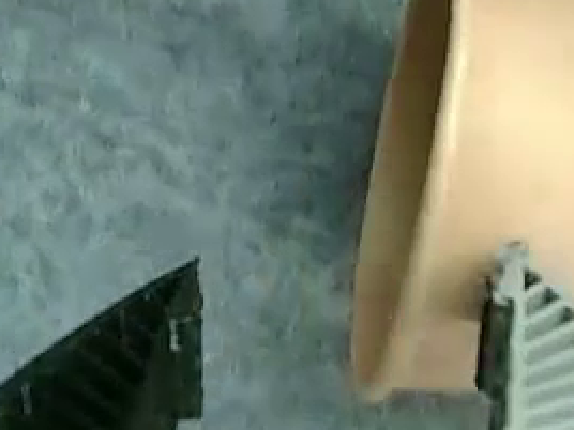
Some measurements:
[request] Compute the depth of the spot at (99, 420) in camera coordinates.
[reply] Approx. 10.4 centimeters
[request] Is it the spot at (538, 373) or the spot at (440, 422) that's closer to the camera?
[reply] The spot at (538, 373)
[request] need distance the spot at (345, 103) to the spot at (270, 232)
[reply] Approx. 2.9 centimeters
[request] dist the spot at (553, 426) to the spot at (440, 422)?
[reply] Approx. 9.3 centimeters
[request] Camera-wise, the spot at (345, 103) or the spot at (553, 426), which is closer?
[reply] The spot at (553, 426)
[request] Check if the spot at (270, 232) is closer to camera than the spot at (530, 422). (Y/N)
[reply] N
